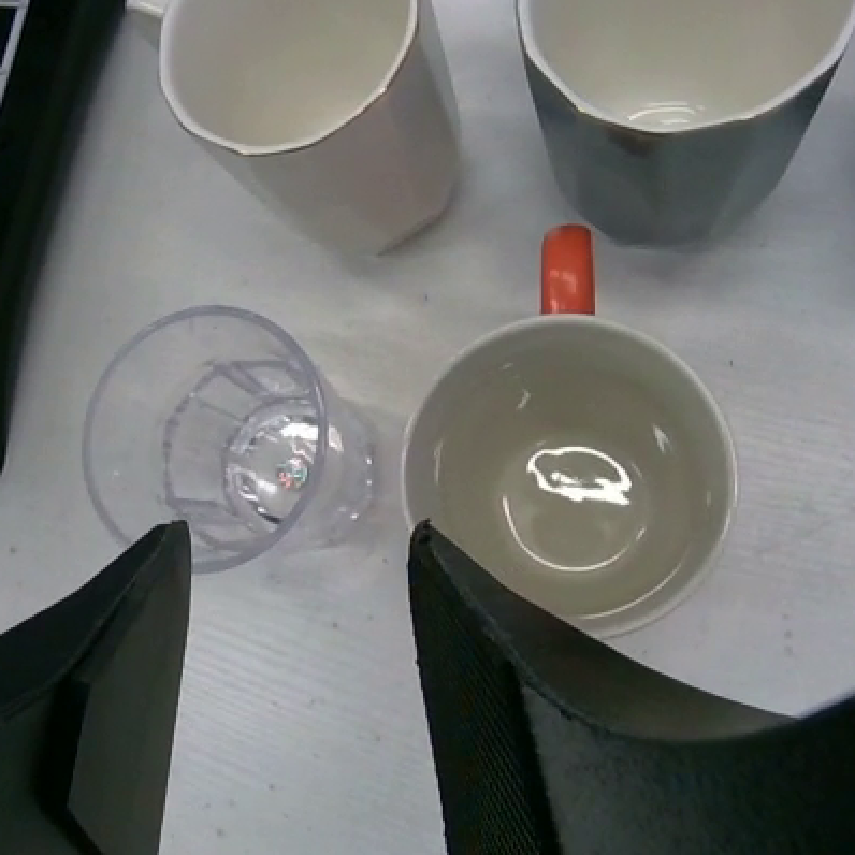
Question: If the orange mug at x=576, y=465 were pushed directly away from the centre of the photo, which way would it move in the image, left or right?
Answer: right

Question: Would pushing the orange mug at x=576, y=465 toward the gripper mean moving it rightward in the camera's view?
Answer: no

